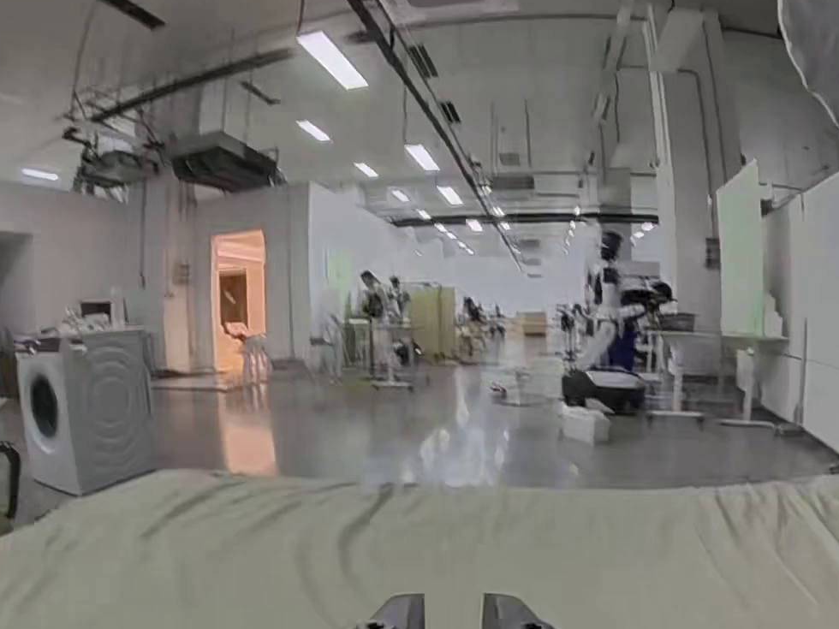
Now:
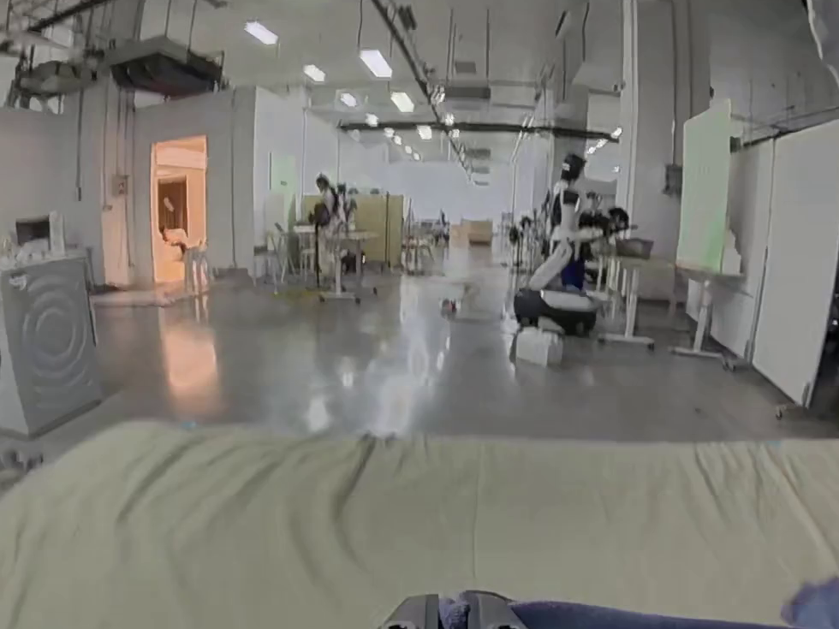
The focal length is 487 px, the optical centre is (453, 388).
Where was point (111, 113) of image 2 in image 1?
[173, 204]
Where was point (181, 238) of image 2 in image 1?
[242, 330]
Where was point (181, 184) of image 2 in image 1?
[241, 277]
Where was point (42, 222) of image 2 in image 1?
[105, 303]
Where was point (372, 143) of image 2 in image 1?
[427, 238]
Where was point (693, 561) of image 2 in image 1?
[701, 585]
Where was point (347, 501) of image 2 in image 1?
[356, 532]
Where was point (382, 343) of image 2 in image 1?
[434, 428]
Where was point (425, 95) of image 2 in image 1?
[471, 188]
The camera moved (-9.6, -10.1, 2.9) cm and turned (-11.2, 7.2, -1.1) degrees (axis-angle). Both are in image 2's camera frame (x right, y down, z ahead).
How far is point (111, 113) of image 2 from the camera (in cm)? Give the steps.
Same point in image 1: (173, 204)
Lens distortion: too large to triangulate
Estimated depth ≈ 532.0 cm
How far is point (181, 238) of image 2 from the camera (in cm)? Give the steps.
Same point in image 1: (242, 330)
Lens distortion: too large to triangulate
Estimated depth ≈ 655.3 cm
